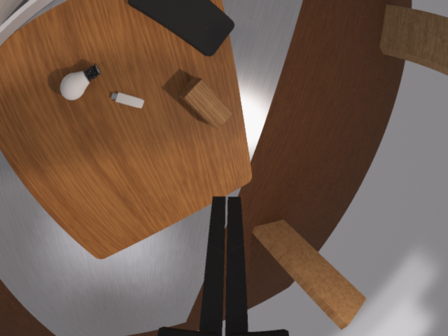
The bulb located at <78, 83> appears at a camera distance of 6.3in.
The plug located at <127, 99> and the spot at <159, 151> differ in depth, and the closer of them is the plug located at <127, 99>.
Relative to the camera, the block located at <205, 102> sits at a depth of 10.1in.
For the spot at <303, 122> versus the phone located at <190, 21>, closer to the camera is the phone located at <190, 21>.
